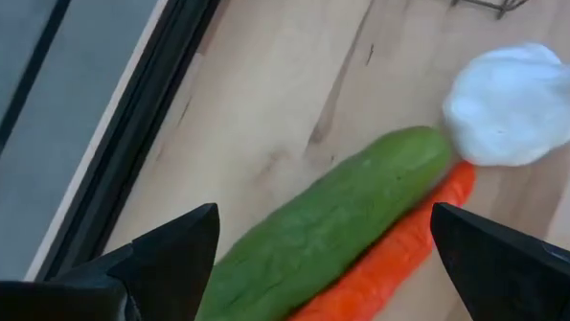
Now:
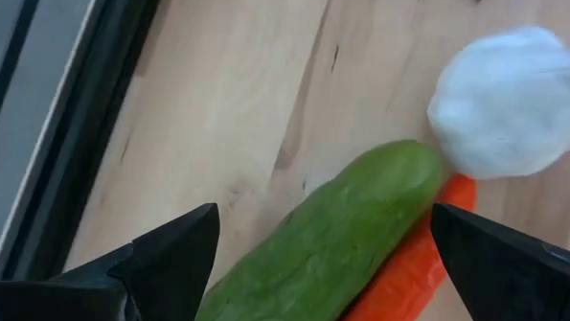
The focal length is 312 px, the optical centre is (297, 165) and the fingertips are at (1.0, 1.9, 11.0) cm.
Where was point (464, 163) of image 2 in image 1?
[467, 150]
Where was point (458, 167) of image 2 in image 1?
[462, 153]
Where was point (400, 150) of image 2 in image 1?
[416, 134]
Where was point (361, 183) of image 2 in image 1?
[382, 156]
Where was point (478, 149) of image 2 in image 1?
[480, 140]
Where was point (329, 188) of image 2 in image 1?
[355, 157]
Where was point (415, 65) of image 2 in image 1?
[437, 67]
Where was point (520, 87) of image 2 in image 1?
[518, 92]
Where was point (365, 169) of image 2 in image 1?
[385, 146]
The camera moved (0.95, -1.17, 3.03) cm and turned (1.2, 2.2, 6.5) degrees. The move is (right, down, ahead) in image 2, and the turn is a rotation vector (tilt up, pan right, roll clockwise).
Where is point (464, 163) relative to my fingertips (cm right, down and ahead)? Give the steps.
In image 1: (467, 150)
Lens distortion: small
Corrected for the turn = (467, 150) rotated by (-1.2, -2.2, -6.5) degrees = (449, 139)
Disparity in y = 139 - 163 = -24 px
Pixels from centre = 139 - 165 = -26 px
Depth = (focal length * move down - pixels from centre * move ahead) / disparity = (312 * (-1.17) - (-26) * 3.03) / (-24) = (-365.04 - (-78.78)) / (-24) = -286.26 / (-24) = 11.9 cm
Right of the camera = (x - centre x) * depth / focal length = (464 - 297) * 11.9 / 312 = 6.4 cm
Down from the camera = (y - centre y) * depth / focal length = (163 - 165) * 11.9 / 312 = -0.1 cm
Offset = (right, down, depth) - fingertips = (6.4, -0.1, 11.9) - (1.0, 1.9, 11.0) = (5.4, -2.0, 0.9) cm
If I closed now, would that point be between the fingertips? no
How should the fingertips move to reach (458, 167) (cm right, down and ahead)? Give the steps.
In image 1: (462, 153)
Lens distortion: small
Corrected for the turn = (462, 153) rotated by (-1.2, -2.2, -6.5) degrees = (445, 142)
Disparity in y = 142 - 167 = -25 px
Pixels from centre = 142 - 165 = -23 px
Depth = (focal length * move down - pixels from centre * move ahead) / disparity = (312 * (-1.17) - (-23) * 3.03) / (-25) = (-365.04 - (-69.69)) / (-25) = -295.35 / (-25) = 11.8 cm
Right of the camera = (x - centre x) * depth / focal length = (458 - 297) * 11.8 / 312 = 6.1 cm
Down from the camera = (y - centre y) * depth / focal length = (167 - 165) * 11.8 / 312 = 0.1 cm
Offset = (right, down, depth) - fingertips = (6.1, 0.1, 11.8) - (1.0, 1.9, 11.0) = (5.1, -1.8, 0.8) cm
If I closed now, would that point be between the fingertips? no
